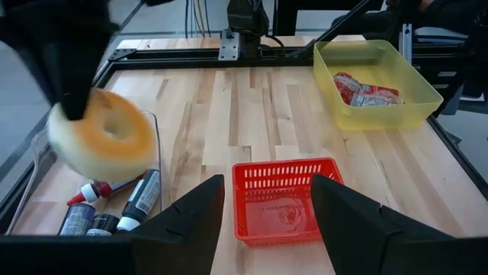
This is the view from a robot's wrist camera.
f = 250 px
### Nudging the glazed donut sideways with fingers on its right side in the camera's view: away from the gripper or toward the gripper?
away from the gripper

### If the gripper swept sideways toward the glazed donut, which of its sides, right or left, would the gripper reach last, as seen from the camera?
left

